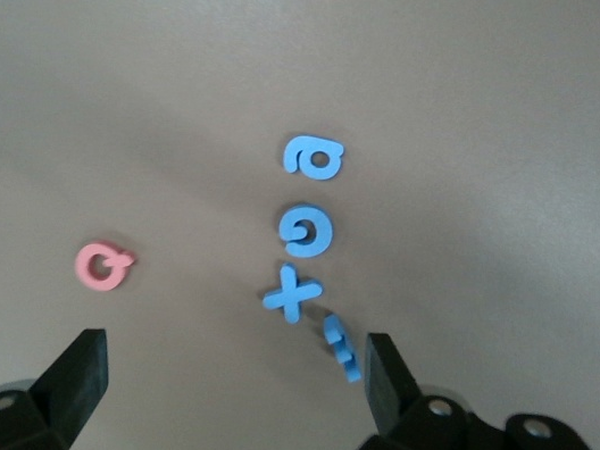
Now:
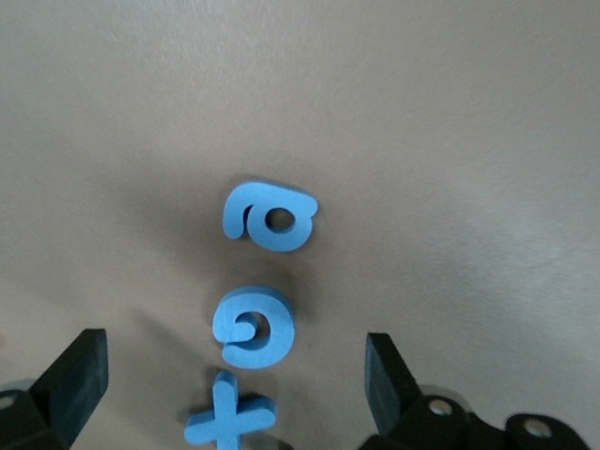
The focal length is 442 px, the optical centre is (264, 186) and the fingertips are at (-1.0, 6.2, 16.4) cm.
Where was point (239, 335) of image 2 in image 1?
[296, 235]
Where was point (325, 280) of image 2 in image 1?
[351, 197]
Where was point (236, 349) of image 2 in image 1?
[295, 244]
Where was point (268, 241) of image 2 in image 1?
[313, 173]
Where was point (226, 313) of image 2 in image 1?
[287, 221]
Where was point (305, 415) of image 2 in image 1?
[343, 292]
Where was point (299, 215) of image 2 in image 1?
[332, 155]
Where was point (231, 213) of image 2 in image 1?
[288, 156]
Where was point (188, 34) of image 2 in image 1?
[256, 44]
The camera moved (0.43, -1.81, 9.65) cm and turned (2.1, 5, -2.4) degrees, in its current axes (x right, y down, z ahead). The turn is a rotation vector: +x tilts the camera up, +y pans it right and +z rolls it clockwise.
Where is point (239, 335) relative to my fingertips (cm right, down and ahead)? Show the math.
Same point in image 1: (296, 235)
Lens distortion: small
Without the rotation = (296, 235) rotated by (-2.1, -5, 2.4) degrees = (255, 252)
Parallax in y = 252 - 335 = -83 px
Pixels from centre = 252 - 186 = 66 px
Depth = (focal length * move down - pixels from centre * move ahead) / parallax = (442 * (-1.81) - 66 * 9.65) / (-83) = (-800.02 - 636.9) / (-83) = -1436.92 / (-83) = 17.3 cm
Right of the camera = (x - centre x) * depth / focal length = (239 - 264) * 17.3 / 442 = -1.0 cm
Down from the camera = (y - centre y) * depth / focal length = (335 - 186) * 17.3 / 442 = 5.8 cm
Offset = (right, down, depth) - fingertips = (-1.0, 5.8, 17.3) - (-1.0, 6.2, 16.4) = (0.0, -0.4, 0.9) cm
If I closed now, would that point be between the fingertips? maybe
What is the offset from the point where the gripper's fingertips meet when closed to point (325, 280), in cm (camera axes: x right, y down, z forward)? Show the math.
Same point in image 1: (351, 197)
Lens distortion: small
Without the rotation = (351, 197) rotated by (-2.1, -5, 2.4) degrees = (311, 216)
Parallax in y = 216 - 280 = -64 px
Pixels from centre = 216 - 186 = 30 px
Depth = (focal length * move down - pixels from centre * move ahead) / parallax = (442 * (-1.81) - 30 * 9.65) / (-64) = (-800.02 - 289.5) / (-64) = -1089.52 / (-64) = 17.0 cm
Right of the camera = (x - centre x) * depth / focal length = (325 - 264) * 17.0 / 442 = 2.3 cm
Down from the camera = (y - centre y) * depth / focal length = (280 - 186) * 17.0 / 442 = 3.6 cm
Offset = (right, down, depth) - fingertips = (2.3, 3.6, 17.0) - (-1.0, 6.2, 16.4) = (3.3, -2.6, 0.6) cm
If I closed now, would that point be between the fingertips? no
